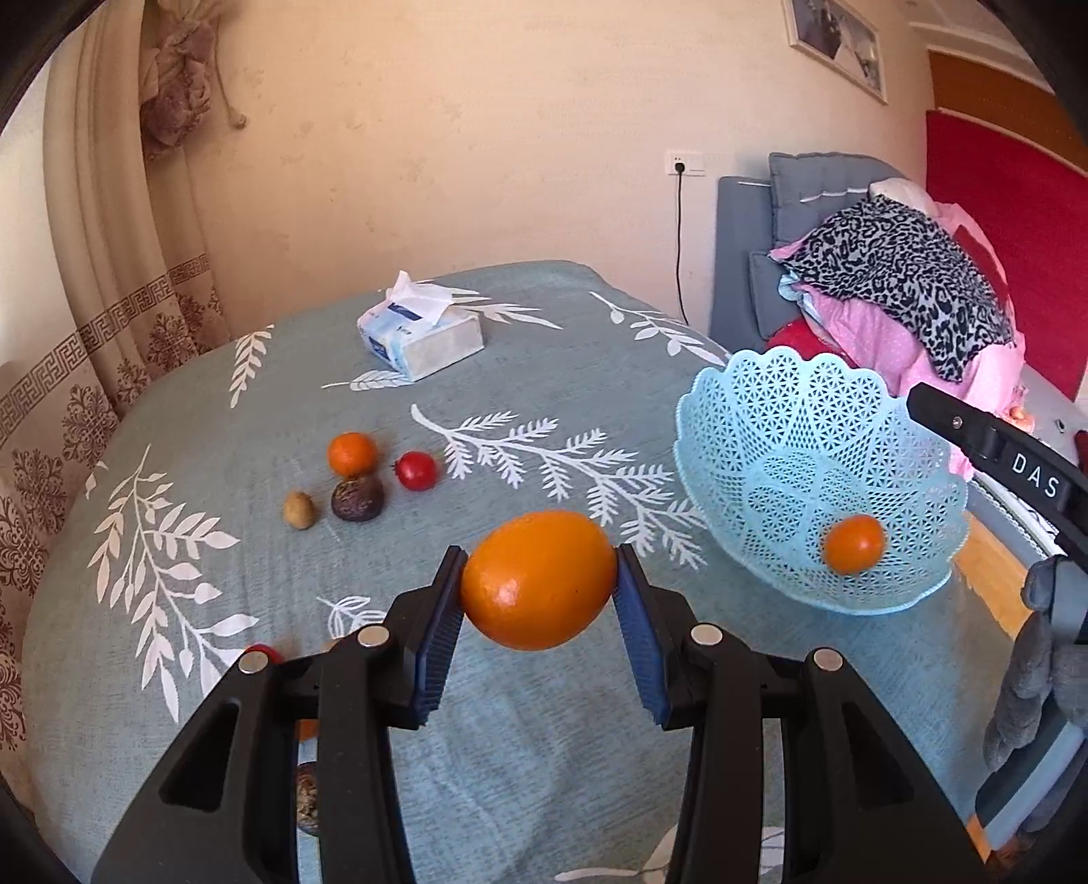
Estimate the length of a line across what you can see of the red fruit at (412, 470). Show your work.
Actual size ≈ 3.1 cm
Edges: (394, 470), (438, 470)
Apparent size = 438 - 394 = 44 px
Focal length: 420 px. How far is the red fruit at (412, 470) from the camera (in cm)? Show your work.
Depth = focal length × actual size / apparent size = 420 × 3.1 / 44 = 29.6 cm
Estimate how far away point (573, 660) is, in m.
0.193
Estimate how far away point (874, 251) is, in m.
0.966
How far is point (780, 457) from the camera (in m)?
0.279
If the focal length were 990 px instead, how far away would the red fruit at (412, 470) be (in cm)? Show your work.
Depth = focal length × actual size / apparent size = 990 × 3.1 / 44 = 69.8 cm
